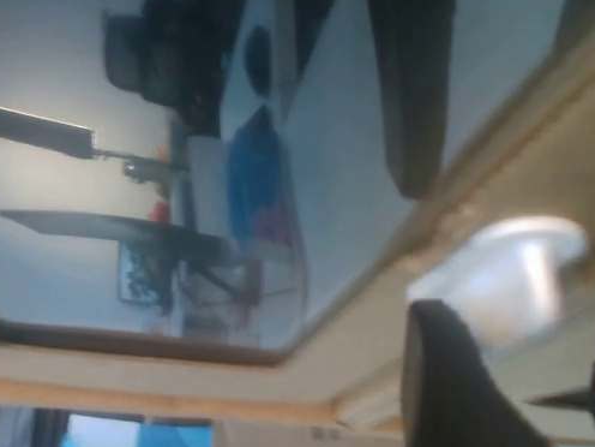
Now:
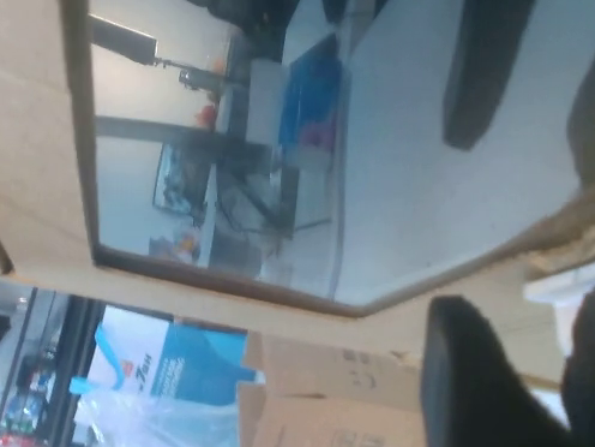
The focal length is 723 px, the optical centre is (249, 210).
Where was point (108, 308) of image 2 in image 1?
[72, 417]
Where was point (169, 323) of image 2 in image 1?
[139, 425]
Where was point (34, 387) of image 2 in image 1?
out of view
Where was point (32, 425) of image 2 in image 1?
out of view
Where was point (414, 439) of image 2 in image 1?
out of view
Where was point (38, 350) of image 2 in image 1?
out of view
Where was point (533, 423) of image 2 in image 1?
on the gripper
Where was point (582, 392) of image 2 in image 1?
on the gripper
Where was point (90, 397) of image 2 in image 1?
out of view
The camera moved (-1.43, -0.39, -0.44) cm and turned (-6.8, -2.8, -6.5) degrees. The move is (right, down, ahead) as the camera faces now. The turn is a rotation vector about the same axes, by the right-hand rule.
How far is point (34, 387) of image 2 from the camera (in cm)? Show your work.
Match in image 1: out of view, so can't triangulate
Depth ≈ 191.6 cm
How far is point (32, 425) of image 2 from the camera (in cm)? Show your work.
Match in image 1: out of view, so can't triangulate
Depth ≈ 189.1 cm
